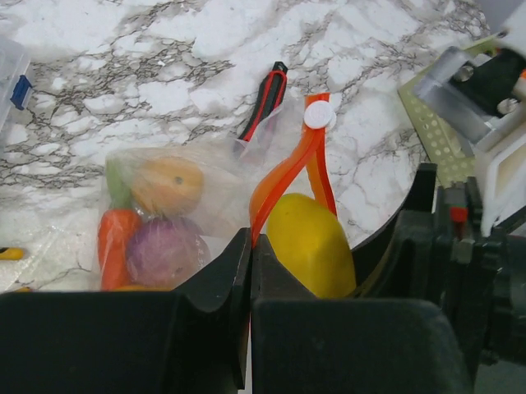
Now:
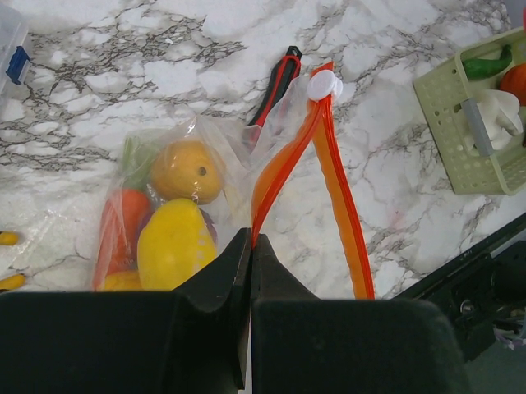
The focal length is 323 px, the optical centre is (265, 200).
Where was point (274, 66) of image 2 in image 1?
[262, 81]
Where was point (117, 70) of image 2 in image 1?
[113, 92]
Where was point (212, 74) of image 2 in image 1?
[203, 91]
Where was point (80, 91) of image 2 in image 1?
[79, 113]
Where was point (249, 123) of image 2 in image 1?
[240, 136]
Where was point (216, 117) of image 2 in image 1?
[208, 132]
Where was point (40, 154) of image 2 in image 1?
[43, 174]
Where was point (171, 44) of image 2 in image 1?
[163, 66]
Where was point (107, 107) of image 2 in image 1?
[104, 127]
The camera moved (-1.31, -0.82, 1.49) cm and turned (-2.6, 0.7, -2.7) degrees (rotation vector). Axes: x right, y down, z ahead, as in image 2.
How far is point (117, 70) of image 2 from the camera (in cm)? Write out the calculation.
In image 1: (113, 92)
Lens distortion: small
Corrected for the turn = (113, 92) rotated by (2.6, -0.7, 2.7) degrees = (111, 67)
Disparity in x = 111 - 117 = -6 px, too small to triangulate
Estimated depth ~ 33.4 cm
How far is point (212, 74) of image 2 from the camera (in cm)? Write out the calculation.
In image 1: (203, 91)
Lens distortion: small
Corrected for the turn = (203, 91) rotated by (2.6, -0.7, 2.7) degrees = (203, 71)
Disparity in x = 203 - 212 = -9 px, too small to triangulate
Estimated depth ~ 37.3 cm
